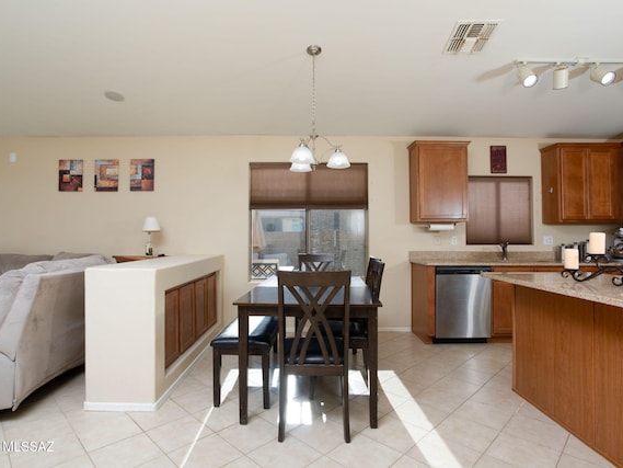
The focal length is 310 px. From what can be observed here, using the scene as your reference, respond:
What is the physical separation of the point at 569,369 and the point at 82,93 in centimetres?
470

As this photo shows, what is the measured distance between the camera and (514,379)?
2.46 meters

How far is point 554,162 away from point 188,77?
14.0 ft

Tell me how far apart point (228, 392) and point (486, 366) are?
231 cm

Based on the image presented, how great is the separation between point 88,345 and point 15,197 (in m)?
3.12

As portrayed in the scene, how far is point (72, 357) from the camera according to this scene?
100 inches

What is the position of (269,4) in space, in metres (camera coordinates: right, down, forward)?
(-0.30, -1.65, 2.27)

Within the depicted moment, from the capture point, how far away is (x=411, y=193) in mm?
3974

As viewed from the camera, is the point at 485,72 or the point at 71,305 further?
the point at 485,72

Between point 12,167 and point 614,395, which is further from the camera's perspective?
point 12,167

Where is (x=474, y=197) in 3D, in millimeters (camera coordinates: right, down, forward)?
(2133, -474, 4132)

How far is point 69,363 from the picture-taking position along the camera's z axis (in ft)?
8.22

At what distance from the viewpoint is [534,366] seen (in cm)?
224

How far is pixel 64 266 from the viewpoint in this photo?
249 centimetres

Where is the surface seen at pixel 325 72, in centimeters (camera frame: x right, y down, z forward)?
(13, -150, 293)

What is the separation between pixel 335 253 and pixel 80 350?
281 centimetres

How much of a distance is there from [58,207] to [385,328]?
444cm

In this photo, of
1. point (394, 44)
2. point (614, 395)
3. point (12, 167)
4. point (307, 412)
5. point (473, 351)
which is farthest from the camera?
point (12, 167)

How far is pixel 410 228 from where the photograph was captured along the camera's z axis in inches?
159

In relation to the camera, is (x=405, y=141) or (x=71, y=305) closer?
(x=71, y=305)

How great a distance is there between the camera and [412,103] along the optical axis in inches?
133

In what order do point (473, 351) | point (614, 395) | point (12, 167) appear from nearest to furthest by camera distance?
point (614, 395), point (473, 351), point (12, 167)

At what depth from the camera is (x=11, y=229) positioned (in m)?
3.94
